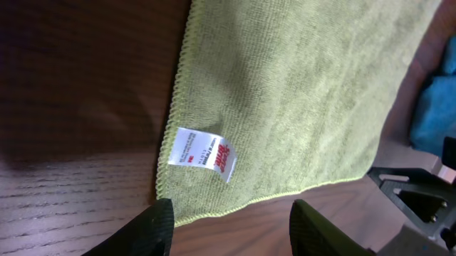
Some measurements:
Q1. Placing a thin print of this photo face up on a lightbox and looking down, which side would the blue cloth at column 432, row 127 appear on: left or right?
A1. Right

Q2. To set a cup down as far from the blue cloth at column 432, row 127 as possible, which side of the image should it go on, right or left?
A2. Left

